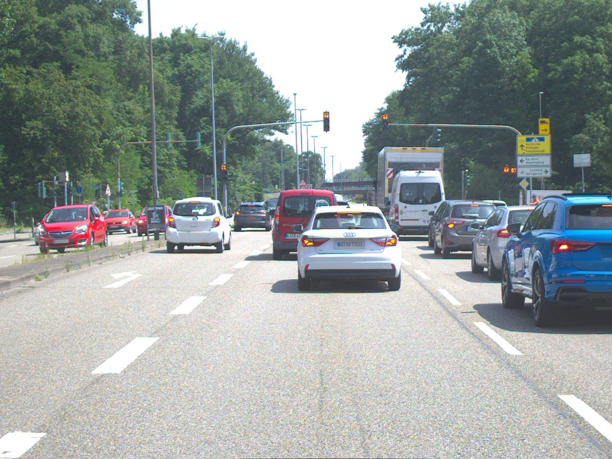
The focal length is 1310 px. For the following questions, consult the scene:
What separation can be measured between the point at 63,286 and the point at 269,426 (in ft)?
47.0

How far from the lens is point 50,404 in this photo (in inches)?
393

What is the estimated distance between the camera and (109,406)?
9.85 metres

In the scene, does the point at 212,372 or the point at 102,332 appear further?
the point at 102,332

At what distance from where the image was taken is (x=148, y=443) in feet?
27.5

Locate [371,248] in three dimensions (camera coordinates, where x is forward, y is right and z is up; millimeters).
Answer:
(21091, 1048, -307)

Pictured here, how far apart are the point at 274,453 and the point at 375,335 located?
6.92m

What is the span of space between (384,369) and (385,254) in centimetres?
924

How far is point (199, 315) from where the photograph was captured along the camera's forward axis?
1754cm

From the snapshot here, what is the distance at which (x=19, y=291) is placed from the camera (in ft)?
71.1

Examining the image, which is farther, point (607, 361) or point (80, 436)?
point (607, 361)

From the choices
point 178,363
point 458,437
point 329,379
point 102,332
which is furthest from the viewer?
point 102,332

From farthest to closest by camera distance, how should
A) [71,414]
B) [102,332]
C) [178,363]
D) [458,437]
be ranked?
[102,332], [178,363], [71,414], [458,437]

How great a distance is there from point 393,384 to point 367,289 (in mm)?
11354

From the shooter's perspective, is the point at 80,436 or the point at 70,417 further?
the point at 70,417

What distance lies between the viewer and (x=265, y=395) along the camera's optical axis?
33.9 feet

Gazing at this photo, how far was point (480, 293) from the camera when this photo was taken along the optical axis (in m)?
21.3

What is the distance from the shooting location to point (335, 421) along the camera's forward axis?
9.07 m

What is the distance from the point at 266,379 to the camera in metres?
11.1

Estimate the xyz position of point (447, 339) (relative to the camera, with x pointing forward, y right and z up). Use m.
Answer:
(14.51, 1.57, -1.21)

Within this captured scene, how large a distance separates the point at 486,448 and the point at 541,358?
184 inches

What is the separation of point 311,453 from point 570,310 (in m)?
7.79

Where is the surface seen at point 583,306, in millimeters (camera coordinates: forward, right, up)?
(14730, 3130, -861)
